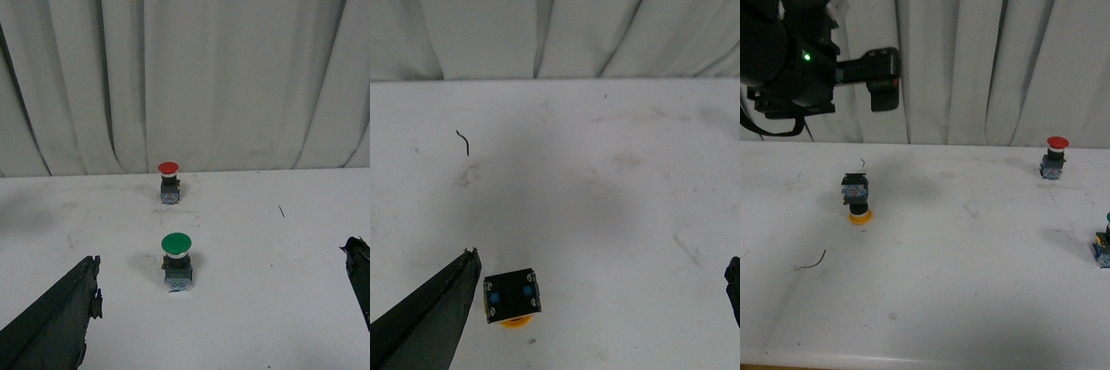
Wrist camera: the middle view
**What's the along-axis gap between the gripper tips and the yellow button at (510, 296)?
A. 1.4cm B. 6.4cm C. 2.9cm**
B.

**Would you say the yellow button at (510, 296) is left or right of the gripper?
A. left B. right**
A.

